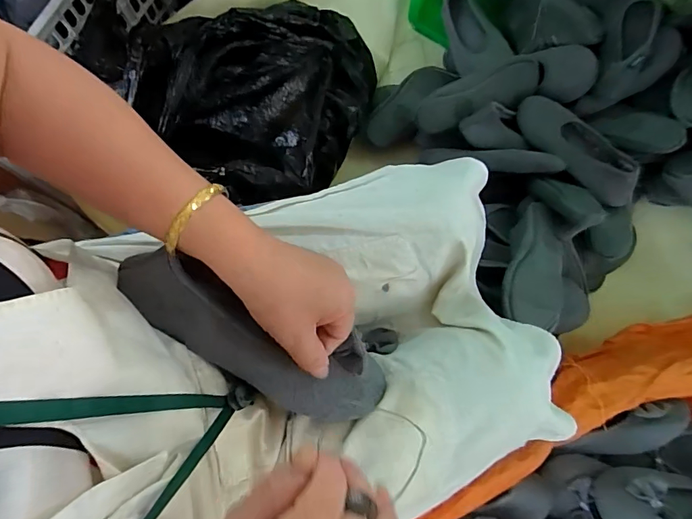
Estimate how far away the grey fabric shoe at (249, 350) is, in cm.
35.3
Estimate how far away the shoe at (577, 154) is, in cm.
75.7
